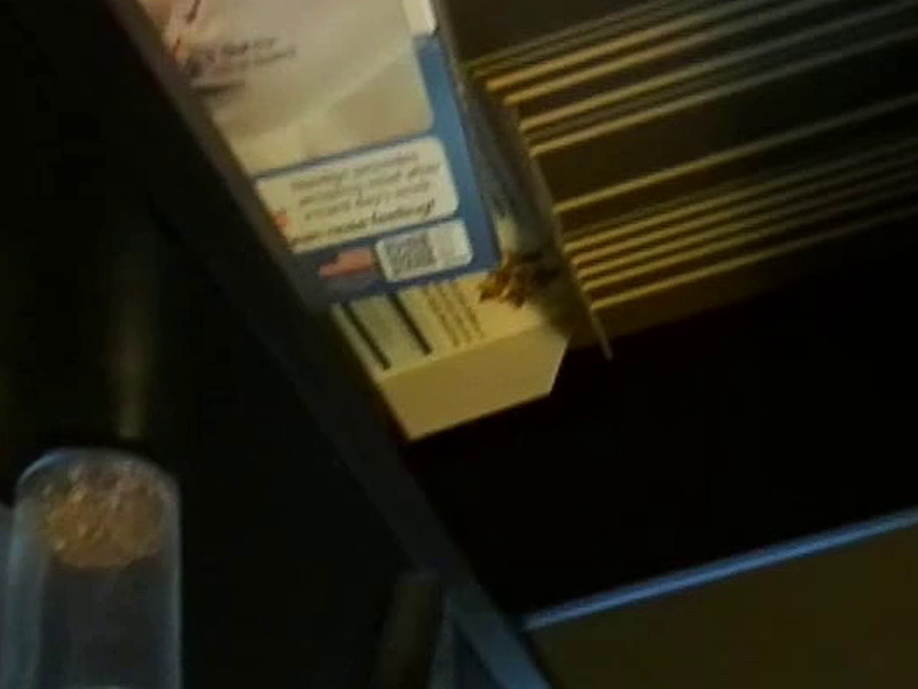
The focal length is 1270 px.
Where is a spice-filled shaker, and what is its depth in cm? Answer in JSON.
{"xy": [92, 608], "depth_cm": 32.0}
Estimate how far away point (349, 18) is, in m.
0.312
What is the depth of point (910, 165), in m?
0.548
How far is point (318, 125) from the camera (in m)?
0.334
